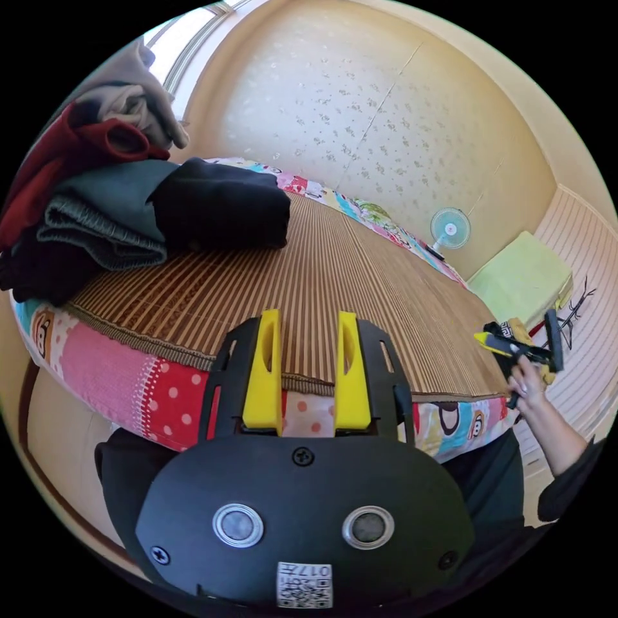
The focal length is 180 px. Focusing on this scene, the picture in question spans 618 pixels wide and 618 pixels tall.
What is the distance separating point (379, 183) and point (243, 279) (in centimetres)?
201.6

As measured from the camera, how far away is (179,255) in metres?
0.282

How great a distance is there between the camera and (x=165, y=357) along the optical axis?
0.173 m

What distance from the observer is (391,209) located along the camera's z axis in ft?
5.693

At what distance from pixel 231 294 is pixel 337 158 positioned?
77.32 inches

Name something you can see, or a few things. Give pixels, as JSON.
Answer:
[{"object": "ribbed bamboo mat", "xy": [335, 277]}, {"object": "folded black pants", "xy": [222, 206]}, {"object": "bed", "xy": [116, 380]}]

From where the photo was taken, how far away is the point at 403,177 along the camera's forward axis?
1486 mm

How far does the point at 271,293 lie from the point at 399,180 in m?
2.118

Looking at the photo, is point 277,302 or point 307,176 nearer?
point 277,302

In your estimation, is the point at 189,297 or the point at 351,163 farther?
the point at 351,163

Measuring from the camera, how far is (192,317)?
22.1cm

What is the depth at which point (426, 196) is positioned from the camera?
1.572 meters

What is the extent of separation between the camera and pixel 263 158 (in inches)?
55.36

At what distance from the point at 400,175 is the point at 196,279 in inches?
86.63

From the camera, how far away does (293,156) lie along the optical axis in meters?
1.402

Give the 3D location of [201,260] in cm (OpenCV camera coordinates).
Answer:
(-21.4, -10.6, 29.9)

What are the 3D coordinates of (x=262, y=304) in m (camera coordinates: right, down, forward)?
(-0.083, -0.018, 0.292)
